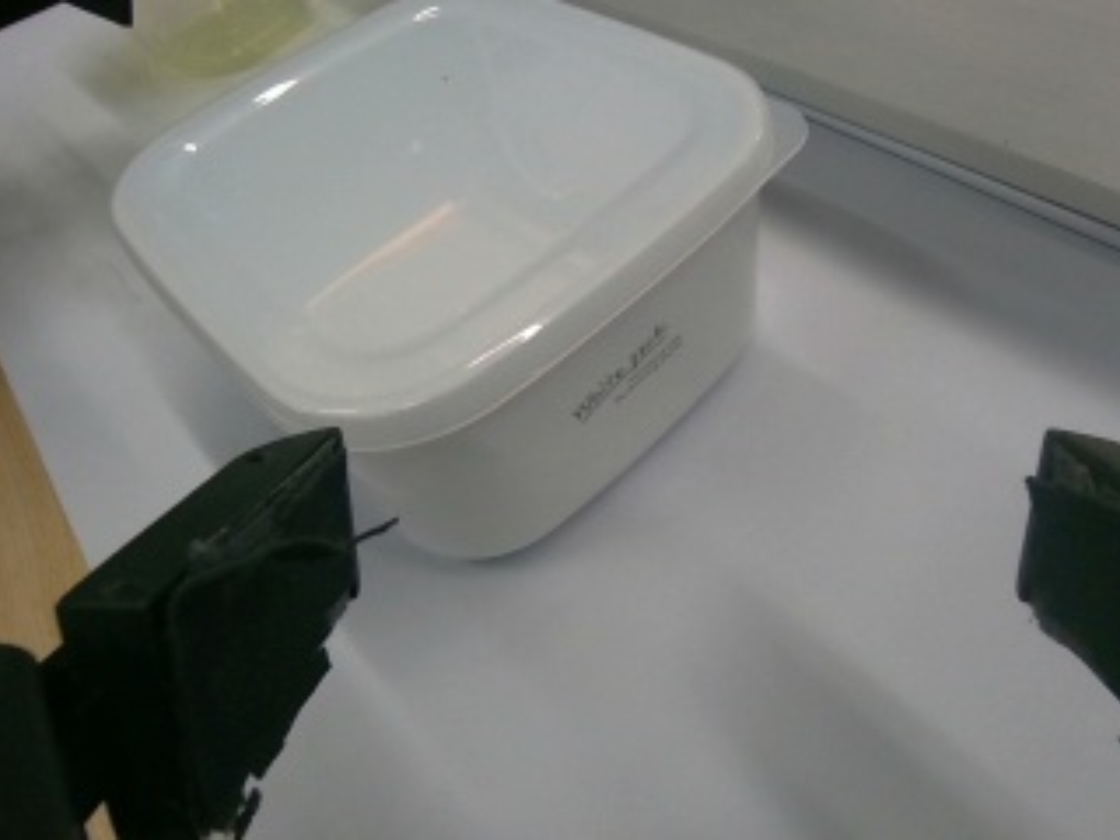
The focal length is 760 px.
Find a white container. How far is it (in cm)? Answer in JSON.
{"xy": [439, 225], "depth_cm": 14.5}
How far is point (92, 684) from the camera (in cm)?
6.1
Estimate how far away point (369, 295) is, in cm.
13.7
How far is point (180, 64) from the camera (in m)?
0.34
